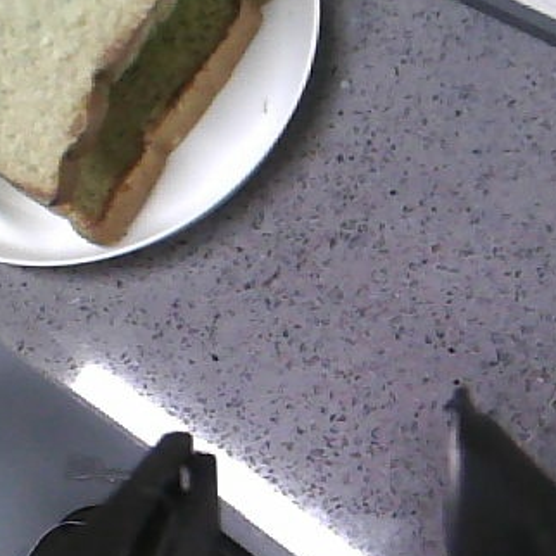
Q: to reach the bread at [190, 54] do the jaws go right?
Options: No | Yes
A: No
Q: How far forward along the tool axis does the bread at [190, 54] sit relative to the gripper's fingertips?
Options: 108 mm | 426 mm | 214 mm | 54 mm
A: 214 mm
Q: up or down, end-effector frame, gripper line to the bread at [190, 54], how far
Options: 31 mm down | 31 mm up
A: 31 mm up
